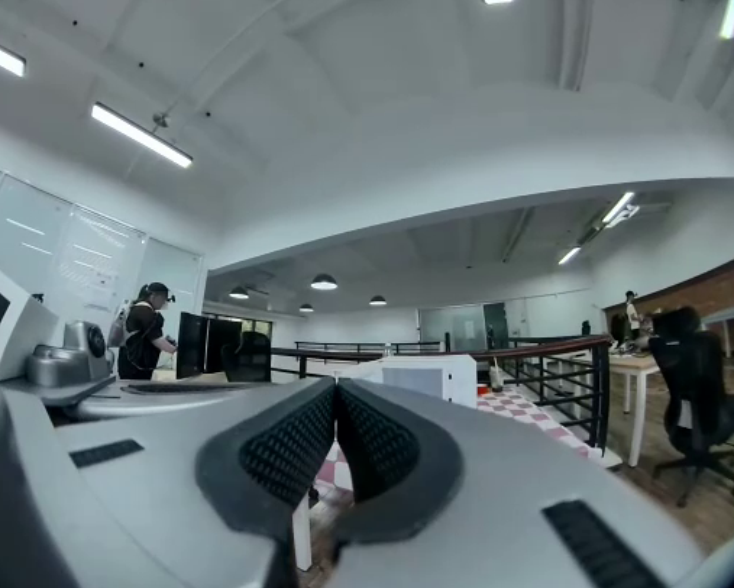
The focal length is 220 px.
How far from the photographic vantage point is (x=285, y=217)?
2.573 meters

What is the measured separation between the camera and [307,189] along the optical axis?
252.3cm

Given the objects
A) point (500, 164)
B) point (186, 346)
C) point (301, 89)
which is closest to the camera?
point (186, 346)

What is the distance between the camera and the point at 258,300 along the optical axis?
5834 mm

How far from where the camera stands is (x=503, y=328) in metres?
5.316

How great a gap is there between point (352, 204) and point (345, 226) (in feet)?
0.858

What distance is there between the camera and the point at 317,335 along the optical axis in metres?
6.048

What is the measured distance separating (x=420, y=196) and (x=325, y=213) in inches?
41.62

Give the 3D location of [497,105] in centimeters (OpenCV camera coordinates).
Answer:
(144.4, -193.7, 168.5)

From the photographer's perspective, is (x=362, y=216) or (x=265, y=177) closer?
(x=362, y=216)

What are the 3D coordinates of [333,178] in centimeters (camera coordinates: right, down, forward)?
(-37.8, -137.3, 237.5)

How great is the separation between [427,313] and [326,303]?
293.5 cm

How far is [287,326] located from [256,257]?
367.1 cm

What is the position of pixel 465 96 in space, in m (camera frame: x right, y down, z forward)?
(1.181, -2.176, 1.834)

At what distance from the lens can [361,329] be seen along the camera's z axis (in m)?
6.367

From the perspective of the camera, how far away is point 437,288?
6.041m

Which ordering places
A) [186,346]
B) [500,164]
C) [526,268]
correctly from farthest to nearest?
[526,268], [500,164], [186,346]

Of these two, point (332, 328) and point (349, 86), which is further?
point (332, 328)

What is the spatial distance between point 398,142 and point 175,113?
2883 mm

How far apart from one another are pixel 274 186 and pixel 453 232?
12.666 ft

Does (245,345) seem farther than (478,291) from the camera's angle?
No

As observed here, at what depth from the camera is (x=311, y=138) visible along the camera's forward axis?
2.626 metres

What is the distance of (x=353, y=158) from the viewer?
2301 millimetres
